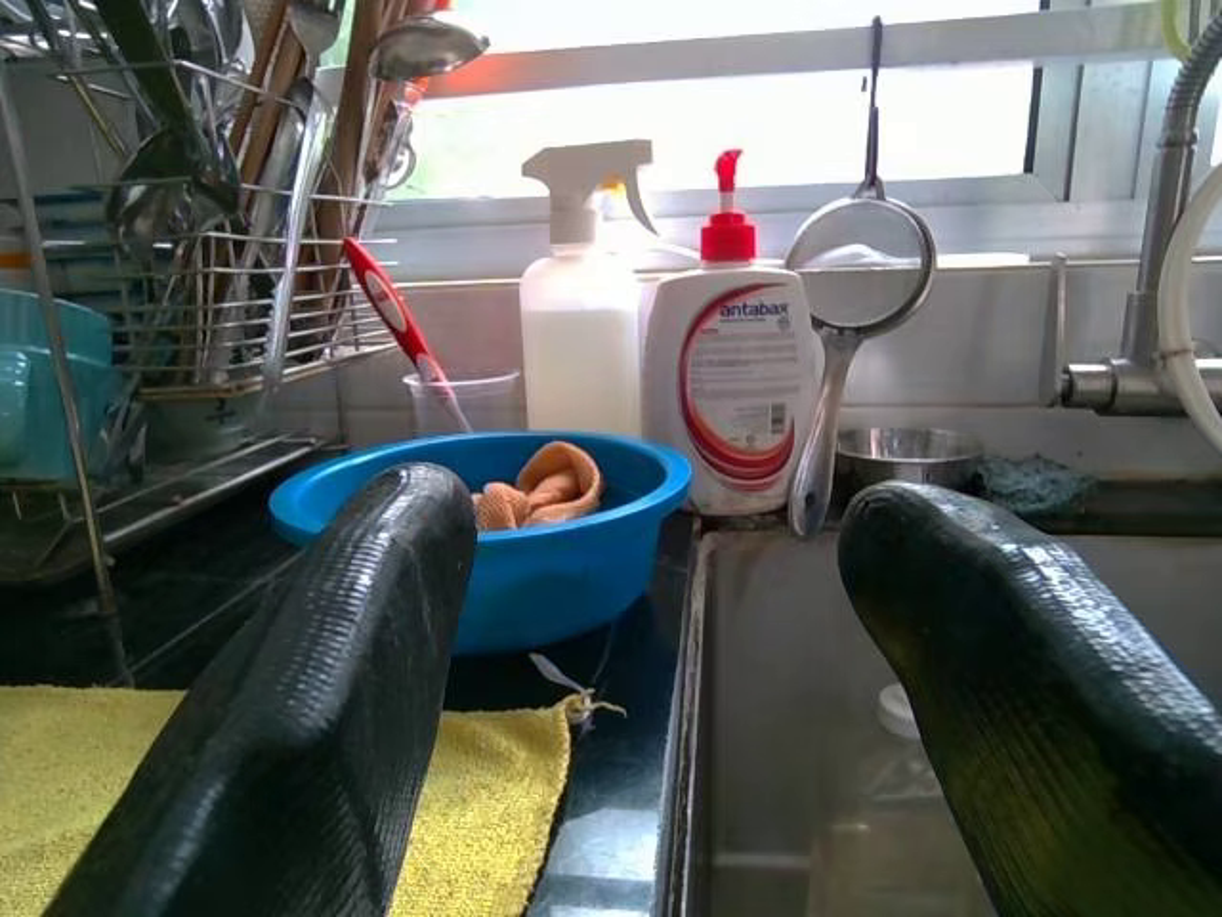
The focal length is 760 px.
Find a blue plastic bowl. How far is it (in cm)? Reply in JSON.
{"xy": [548, 583], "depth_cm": 25.4}
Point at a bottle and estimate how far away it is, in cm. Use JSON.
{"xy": [732, 352], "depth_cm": 39.7}
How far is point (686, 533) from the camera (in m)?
0.39
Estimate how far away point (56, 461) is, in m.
0.30
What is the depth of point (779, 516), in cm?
42.2
